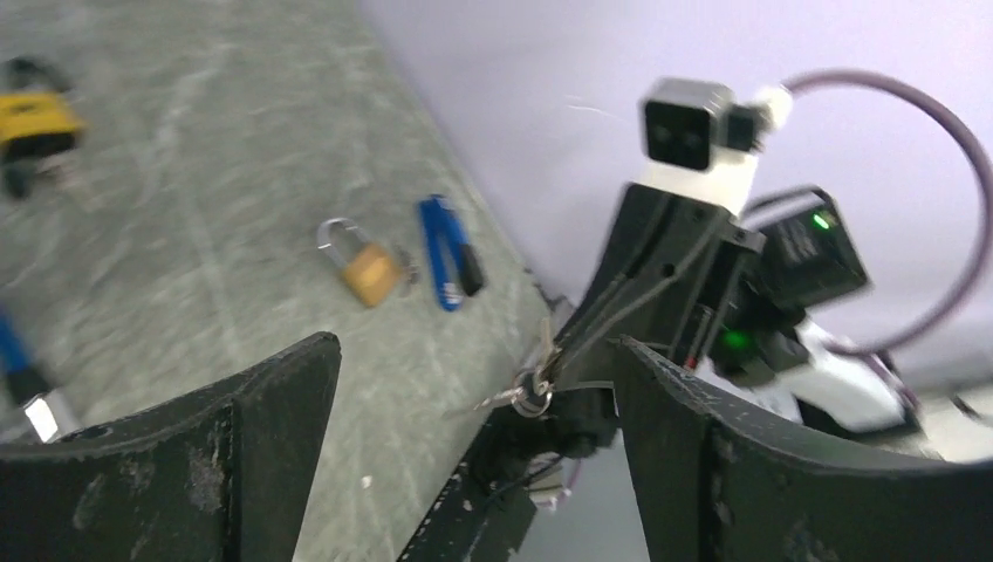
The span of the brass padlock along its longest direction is 10.3 centimetres.
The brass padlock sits 54.9 centimetres from the camera.
